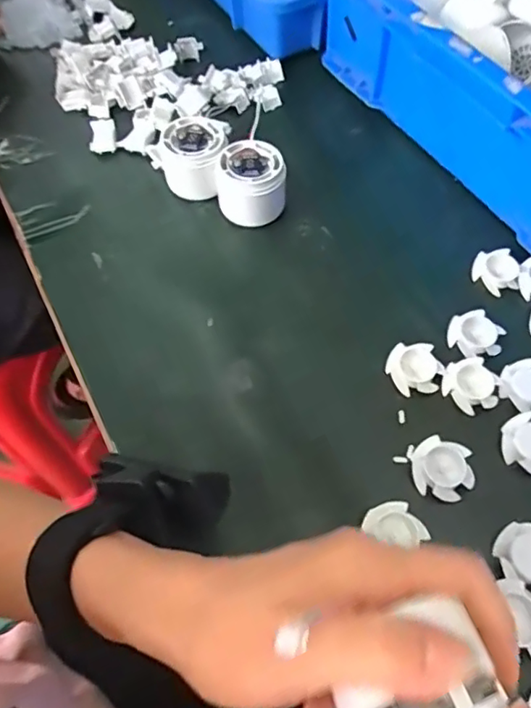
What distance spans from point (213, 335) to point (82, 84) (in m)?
0.322

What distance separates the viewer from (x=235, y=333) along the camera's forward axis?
0.426 m

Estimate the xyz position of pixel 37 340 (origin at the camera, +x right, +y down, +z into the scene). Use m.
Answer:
(-0.266, -0.019, 0.669)

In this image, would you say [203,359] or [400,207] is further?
[400,207]

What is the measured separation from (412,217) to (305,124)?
169 mm

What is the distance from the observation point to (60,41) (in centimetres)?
58.6

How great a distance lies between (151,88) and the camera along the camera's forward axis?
560 mm

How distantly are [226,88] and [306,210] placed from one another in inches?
7.26

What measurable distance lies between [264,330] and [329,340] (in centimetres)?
5.1

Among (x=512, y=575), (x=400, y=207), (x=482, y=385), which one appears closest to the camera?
(x=512, y=575)

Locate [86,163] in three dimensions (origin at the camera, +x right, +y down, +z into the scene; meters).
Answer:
(-0.170, -0.182, 0.527)

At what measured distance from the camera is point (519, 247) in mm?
459

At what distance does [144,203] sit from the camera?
0.490 metres

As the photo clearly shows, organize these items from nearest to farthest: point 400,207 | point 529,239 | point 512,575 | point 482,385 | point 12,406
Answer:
point 512,575 < point 482,385 < point 529,239 < point 400,207 < point 12,406

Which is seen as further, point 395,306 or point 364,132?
point 364,132

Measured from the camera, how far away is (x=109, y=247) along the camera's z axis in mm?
471

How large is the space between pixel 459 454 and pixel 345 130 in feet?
1.139

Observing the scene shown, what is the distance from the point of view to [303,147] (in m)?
0.539

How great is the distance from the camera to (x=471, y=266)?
17.98 inches

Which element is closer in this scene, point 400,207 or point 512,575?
point 512,575

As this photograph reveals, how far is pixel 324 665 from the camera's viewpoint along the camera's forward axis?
0.577ft

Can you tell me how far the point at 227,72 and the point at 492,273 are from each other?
1.096 feet

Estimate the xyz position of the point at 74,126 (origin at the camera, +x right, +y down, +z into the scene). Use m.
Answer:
(-0.186, -0.223, 0.538)
